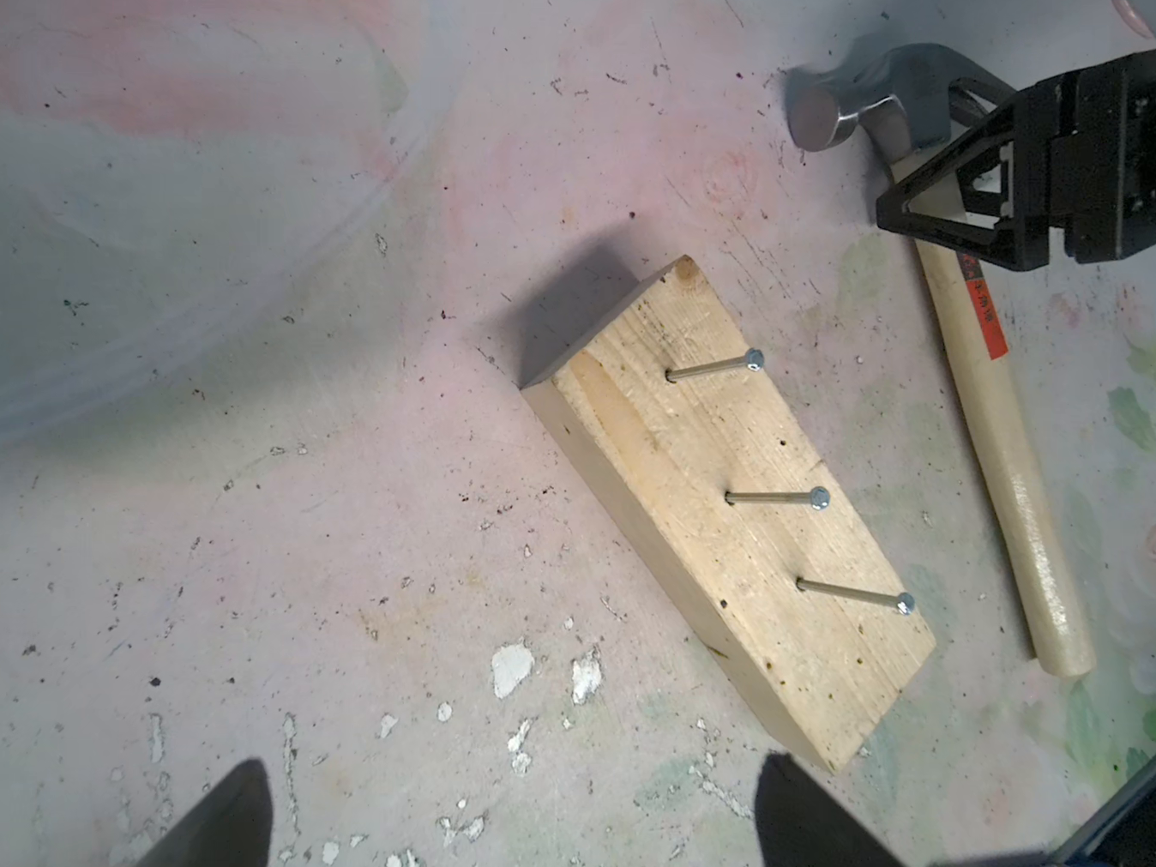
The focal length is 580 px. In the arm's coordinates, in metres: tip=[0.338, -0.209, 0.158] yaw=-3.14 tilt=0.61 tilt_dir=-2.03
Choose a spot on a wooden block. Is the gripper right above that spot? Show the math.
Wooden block: pixel (819, 659)
Going straight down, the gripper lands at: (405, 598)
Offset right in the image ≈ 0.167 m
Offset up in the image ≈ -0.026 m
Image right, in the arm's axes = (cos(yaw), sin(yaw)) = (cos(-3.14), sin(-3.14)) = (-1.000, -0.002)
Image up, in the arm's axes = (-sin(yaw), cos(yaw)) = (0.002, -1.000)
Move = offset right × image right + offset up × image up = 0.167 × (-1.000, -0.002) + (-0.026) × (0.002, -1.000) = (-0.167, 0.026) m
New position = tip + move = (0.338, -0.209) + (-0.167, 0.026) = (0.171, -0.183) m
Distance to move = √((-0.167)² + 0.026²) = 0.169 m
Lined up (within 0.02 m)? 0.169 ≥ 0.02, so no
